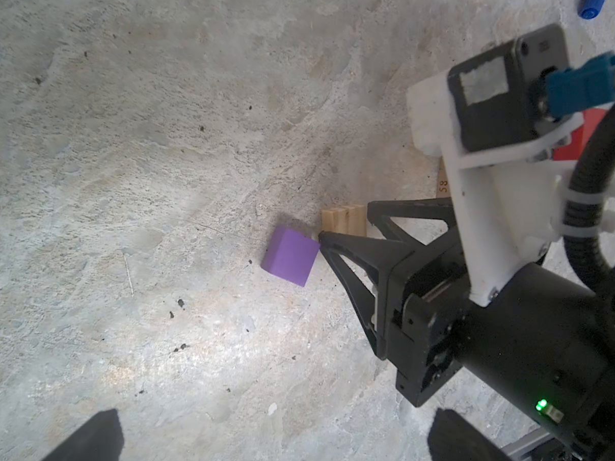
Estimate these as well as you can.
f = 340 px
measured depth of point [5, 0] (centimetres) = 14.5
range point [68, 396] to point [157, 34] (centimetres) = 19.2
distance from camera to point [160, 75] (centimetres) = 18.2
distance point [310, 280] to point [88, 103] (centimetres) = 17.0
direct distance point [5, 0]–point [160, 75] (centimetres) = 7.1
